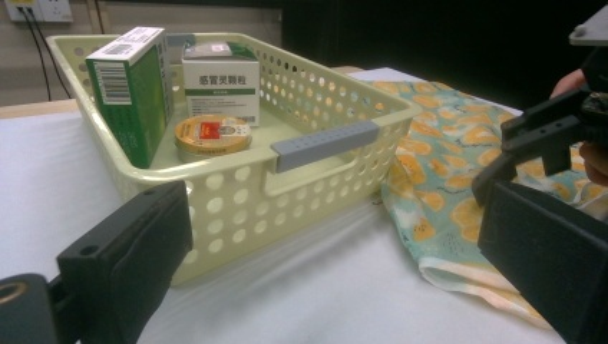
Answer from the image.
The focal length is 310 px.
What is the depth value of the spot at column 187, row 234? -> Estimated at 90 mm.
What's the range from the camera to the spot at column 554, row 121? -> Approximately 239 mm.
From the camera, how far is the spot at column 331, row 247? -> 217 mm.
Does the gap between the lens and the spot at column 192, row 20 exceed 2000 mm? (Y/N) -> N
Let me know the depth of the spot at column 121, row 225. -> Approximately 65 mm.
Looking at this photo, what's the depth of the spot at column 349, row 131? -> The depth is 186 mm.
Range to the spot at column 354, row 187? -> 245 mm or so.
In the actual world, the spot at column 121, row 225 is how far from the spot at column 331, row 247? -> Estimated: 168 mm.
